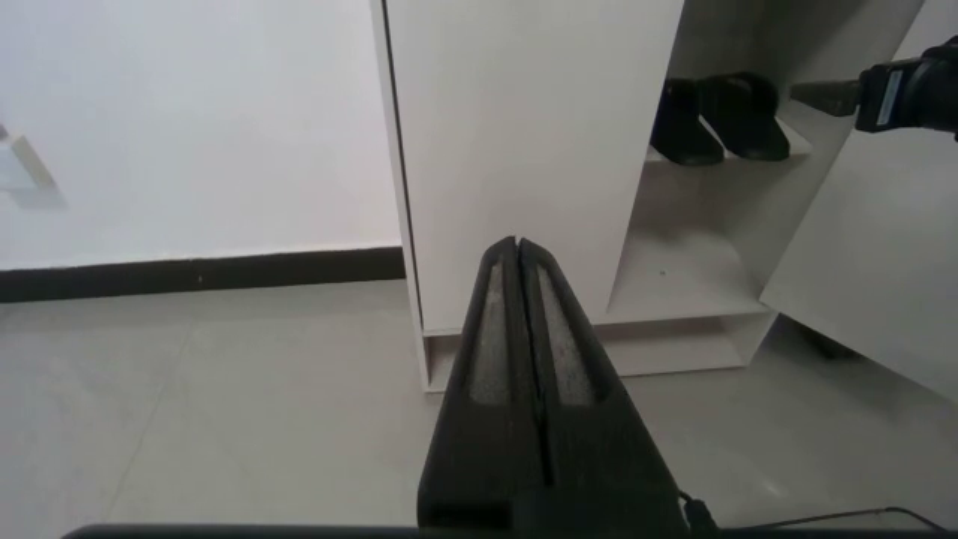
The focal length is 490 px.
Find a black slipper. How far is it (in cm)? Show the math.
Position in the image: (740, 95)
Edge pixels: (711, 126), (775, 111)
Span in pixels = sqrt((775 - 711)**2 + (126 - 111)**2) = 66 px
Physical span ~ 6.9 cm
Distance = focal length * physical span / span in pixels = 490 * 6.9 / 66 = 51.2 cm
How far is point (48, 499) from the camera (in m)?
0.541
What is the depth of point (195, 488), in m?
0.547
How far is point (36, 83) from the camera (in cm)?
55.2
